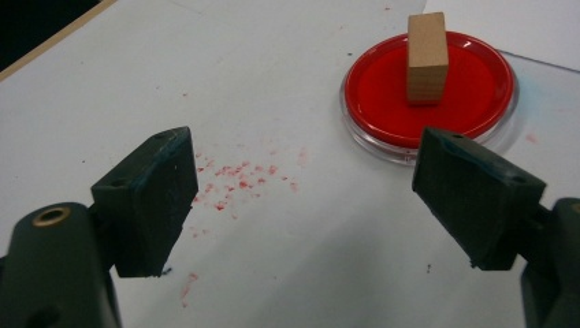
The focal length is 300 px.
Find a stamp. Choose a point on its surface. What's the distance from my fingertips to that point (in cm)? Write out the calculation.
Where the fingertips would meet: pixel (303, 151), depth ~ 10.8 cm
Stamp: pixel (427, 58), depth ~ 12.1 cm
Forward = object depth - fingertip depth = 12.1 - 10.8 = 1.3 cm
Right of the fingertips ~ 5.2 cm
Down from the fingertips ~ -3.9 cm
Distance = sqrt(forward**2 + right**2 + down**2) = sqrt(1.3**2 + 5.2**2 + (-3.9)**2) = 6.6 cm
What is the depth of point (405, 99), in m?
0.143
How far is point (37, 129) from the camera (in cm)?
24.7
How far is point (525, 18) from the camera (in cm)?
16.5
